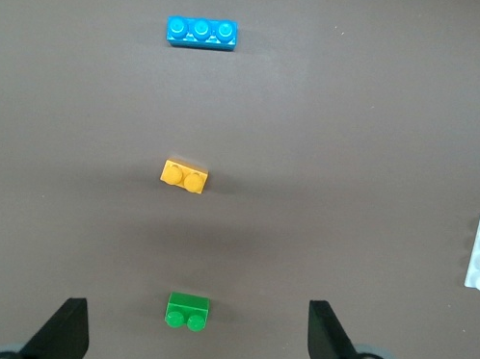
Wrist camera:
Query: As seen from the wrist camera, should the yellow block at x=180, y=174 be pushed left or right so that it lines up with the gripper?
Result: right
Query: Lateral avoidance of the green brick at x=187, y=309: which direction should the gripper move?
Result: right
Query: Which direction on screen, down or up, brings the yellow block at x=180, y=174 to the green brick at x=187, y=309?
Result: down
